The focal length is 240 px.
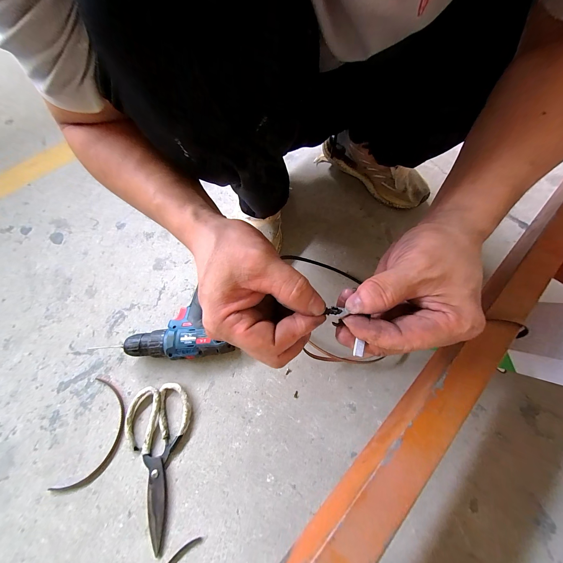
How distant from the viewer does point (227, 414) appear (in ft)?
1.271

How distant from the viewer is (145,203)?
23.9cm

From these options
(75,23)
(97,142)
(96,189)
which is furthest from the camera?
(96,189)

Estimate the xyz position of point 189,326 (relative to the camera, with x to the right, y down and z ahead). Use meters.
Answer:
(-0.157, 0.077, 0.407)

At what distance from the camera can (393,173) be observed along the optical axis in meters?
0.547

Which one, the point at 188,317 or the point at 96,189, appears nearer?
the point at 188,317

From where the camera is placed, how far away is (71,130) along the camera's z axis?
0.246 m

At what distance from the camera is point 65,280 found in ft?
1.624

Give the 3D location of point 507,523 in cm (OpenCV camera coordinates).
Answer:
(30.3, 32.4, 32.1)

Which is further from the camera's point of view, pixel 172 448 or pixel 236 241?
pixel 172 448

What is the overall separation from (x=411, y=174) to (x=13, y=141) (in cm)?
110.8

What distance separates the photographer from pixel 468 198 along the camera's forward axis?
20.1 centimetres

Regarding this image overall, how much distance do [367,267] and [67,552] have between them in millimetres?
633

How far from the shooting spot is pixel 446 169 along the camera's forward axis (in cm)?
66.0

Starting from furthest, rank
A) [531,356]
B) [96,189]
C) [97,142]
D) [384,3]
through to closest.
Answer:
[96,189] > [531,356] > [97,142] > [384,3]

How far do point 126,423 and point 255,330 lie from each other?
0.355m

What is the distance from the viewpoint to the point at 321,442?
1.213 ft

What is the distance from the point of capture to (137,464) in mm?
359

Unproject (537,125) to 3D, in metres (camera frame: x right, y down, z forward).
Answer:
(0.214, -0.131, 0.200)

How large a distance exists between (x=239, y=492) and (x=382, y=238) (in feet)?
1.741

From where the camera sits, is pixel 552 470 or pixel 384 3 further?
pixel 552 470

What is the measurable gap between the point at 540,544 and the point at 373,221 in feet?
1.836

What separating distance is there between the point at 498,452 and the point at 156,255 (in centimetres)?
69.1
